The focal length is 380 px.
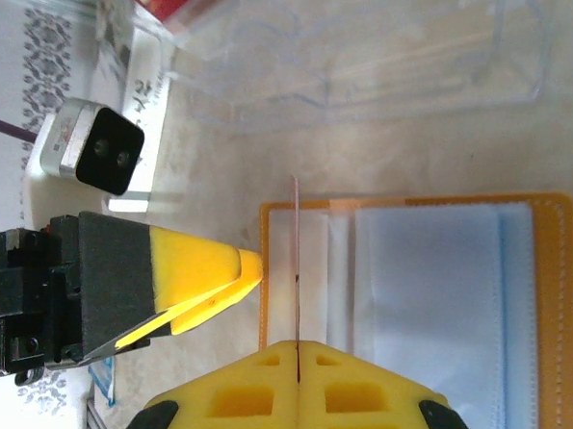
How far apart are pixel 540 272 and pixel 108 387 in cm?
59.0

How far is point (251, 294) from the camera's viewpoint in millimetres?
246

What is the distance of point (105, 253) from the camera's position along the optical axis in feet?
0.500

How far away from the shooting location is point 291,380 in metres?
0.070

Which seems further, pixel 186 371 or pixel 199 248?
pixel 186 371

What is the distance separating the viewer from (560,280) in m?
0.105

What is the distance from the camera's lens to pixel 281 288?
8.14 inches

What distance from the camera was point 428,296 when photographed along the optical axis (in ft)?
0.437

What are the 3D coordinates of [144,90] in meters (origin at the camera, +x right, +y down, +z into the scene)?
(-0.135, -0.118, 0.365)

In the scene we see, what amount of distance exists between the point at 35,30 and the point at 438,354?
0.830m

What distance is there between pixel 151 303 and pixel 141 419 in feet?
0.305

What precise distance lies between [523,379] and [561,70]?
9.3 cm

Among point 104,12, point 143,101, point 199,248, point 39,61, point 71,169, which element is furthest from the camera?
point 39,61

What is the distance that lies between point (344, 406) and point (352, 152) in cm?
12.7

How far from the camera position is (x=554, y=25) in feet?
0.372

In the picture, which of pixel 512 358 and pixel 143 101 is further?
pixel 143 101

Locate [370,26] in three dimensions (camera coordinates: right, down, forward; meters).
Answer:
(0.038, -0.085, 0.171)

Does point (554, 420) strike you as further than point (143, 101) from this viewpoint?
No

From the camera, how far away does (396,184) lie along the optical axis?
158 mm

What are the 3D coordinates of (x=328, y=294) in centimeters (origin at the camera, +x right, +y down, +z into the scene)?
(2.0, 3.7, 17.5)

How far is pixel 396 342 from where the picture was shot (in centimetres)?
14.4

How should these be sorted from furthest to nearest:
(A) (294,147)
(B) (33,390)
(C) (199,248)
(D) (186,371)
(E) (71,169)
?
1. (B) (33,390)
2. (D) (186,371)
3. (A) (294,147)
4. (E) (71,169)
5. (C) (199,248)

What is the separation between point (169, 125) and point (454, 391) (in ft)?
1.098
